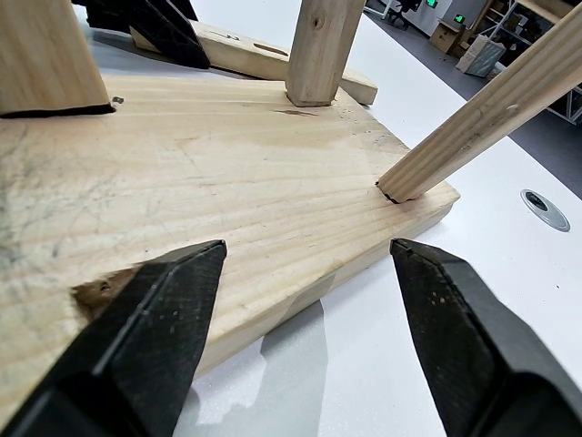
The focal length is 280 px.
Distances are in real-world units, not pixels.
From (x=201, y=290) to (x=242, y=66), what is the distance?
0.266 meters

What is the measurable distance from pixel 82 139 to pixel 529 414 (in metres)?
0.180

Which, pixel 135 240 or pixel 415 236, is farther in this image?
pixel 415 236

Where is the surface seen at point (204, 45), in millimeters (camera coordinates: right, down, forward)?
(-88, -172, 254)

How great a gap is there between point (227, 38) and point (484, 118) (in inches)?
9.63

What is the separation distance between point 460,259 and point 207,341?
0.080 meters

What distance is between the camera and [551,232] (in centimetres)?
27.6

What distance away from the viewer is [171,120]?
0.515 ft

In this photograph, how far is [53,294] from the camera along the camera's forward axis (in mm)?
87

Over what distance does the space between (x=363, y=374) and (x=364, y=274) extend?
0.188ft

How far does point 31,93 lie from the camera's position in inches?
4.89

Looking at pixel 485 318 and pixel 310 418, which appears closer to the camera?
pixel 485 318

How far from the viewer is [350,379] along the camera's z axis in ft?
0.426

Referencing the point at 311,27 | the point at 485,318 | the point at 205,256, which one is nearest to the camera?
the point at 485,318

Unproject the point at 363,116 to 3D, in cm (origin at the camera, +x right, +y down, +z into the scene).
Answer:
(5.7, -10.4, 25.0)

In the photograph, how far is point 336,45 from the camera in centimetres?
20.2

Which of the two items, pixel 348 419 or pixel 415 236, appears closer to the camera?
pixel 348 419

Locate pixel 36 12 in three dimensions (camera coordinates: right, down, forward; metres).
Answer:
(-0.109, -0.091, 0.110)

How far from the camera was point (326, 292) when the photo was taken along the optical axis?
0.148m

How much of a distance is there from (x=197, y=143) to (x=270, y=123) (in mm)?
60

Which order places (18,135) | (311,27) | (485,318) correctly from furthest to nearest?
1. (311,27)
2. (18,135)
3. (485,318)

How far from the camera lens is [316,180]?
0.166 metres

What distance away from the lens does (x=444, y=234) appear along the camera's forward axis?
0.737 ft
